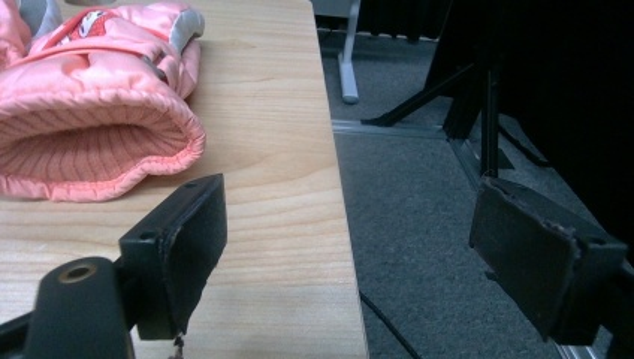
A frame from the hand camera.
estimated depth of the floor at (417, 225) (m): 0.946
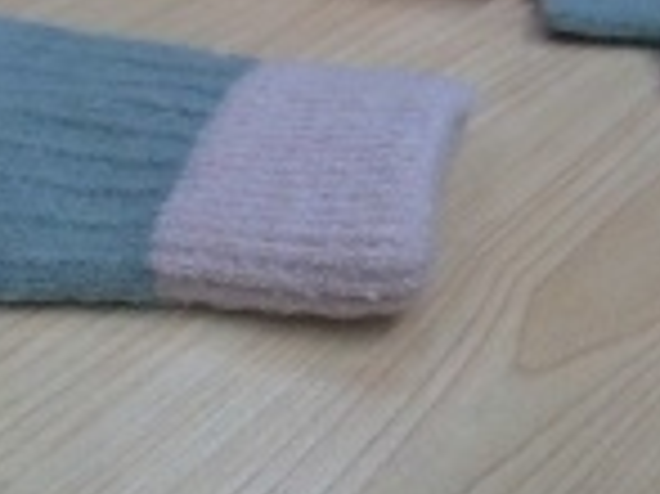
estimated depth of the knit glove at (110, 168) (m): 0.208
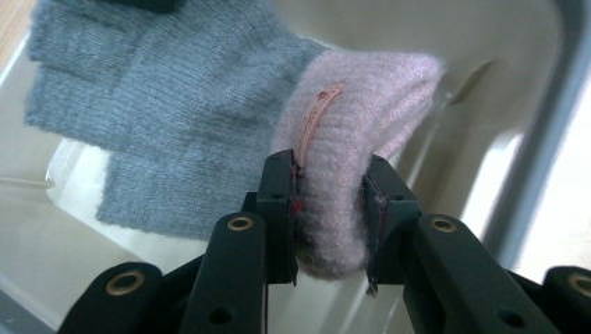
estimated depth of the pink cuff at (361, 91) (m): 0.095
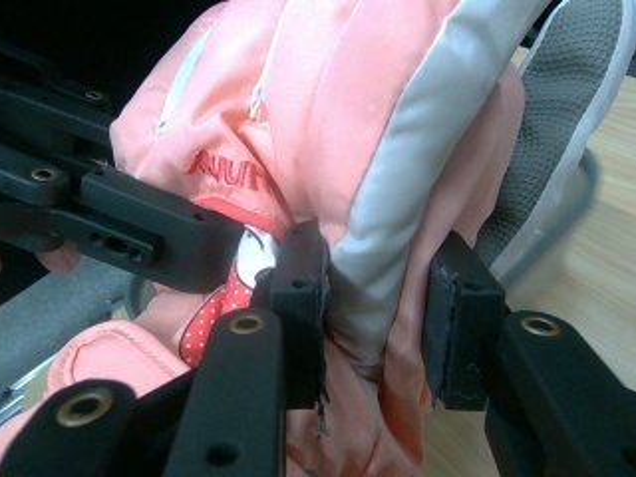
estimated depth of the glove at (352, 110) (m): 0.077
